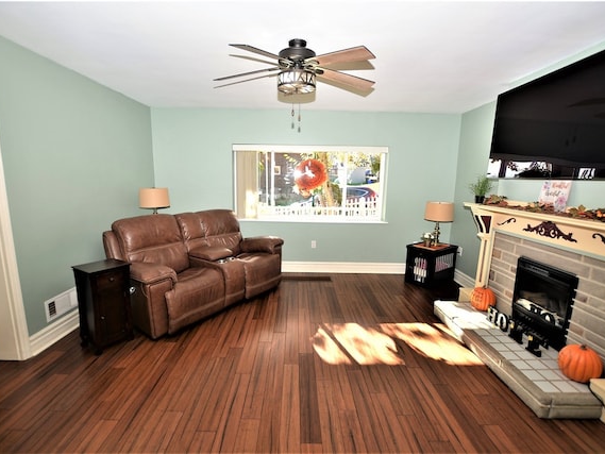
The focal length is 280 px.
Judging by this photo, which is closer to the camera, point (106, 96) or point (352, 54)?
point (352, 54)

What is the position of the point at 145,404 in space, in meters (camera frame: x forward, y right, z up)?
(1.86, -1.05, -1.19)

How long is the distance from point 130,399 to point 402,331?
239cm

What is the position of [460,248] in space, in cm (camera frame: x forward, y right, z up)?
(425, 232, -31)

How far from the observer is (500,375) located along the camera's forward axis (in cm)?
222

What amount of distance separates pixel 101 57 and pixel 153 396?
278 centimetres

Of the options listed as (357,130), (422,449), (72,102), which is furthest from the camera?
(357,130)

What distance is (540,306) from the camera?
8.56 feet

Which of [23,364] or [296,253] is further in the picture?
[296,253]

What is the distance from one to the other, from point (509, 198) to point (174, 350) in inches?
148

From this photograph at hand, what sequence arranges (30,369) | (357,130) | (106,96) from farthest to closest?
(357,130), (106,96), (30,369)

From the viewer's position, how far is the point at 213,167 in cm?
437

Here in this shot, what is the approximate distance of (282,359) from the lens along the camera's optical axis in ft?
7.77

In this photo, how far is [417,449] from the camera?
163 centimetres

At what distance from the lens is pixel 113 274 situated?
2372 mm

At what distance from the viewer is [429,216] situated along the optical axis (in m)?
4.05

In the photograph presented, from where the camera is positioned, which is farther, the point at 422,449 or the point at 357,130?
the point at 357,130

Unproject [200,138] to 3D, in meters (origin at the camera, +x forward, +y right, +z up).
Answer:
(4.29, -1.57, 1.35)

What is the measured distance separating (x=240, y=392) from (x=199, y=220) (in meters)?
2.33

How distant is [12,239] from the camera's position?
6.91 feet

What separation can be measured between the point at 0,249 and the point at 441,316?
3.99 metres

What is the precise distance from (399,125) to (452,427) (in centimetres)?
381

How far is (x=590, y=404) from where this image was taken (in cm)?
188
